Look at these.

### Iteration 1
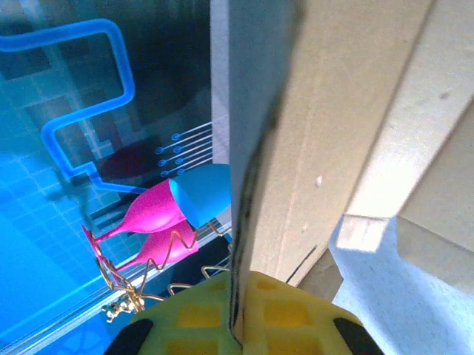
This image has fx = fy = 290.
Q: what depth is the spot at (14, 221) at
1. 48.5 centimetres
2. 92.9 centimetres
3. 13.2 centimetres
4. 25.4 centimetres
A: 1

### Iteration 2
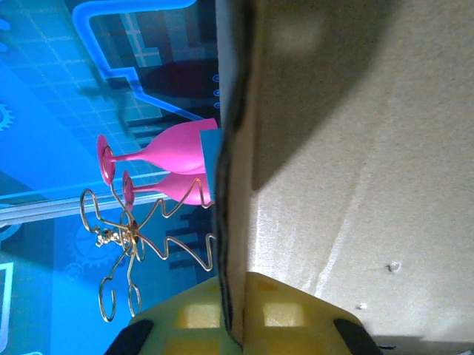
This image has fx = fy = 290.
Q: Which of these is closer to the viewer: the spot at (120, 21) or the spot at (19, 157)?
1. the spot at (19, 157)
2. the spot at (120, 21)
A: 2
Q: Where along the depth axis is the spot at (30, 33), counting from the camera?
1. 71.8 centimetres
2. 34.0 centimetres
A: 2
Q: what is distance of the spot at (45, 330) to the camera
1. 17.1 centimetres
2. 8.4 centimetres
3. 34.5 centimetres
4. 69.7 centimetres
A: 4
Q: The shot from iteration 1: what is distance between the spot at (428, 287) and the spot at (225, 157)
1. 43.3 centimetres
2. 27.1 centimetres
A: 1
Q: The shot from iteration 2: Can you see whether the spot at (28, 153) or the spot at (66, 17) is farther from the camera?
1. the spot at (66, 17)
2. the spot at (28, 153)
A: 2
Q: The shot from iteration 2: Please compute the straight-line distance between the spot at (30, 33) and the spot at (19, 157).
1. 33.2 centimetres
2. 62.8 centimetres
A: 1
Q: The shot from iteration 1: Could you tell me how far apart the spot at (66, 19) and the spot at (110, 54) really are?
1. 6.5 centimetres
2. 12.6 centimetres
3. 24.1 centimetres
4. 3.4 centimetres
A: 1
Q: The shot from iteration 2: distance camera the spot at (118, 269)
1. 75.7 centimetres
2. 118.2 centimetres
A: 1
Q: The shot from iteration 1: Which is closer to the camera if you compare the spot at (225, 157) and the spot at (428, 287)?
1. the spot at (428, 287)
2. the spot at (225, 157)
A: 1
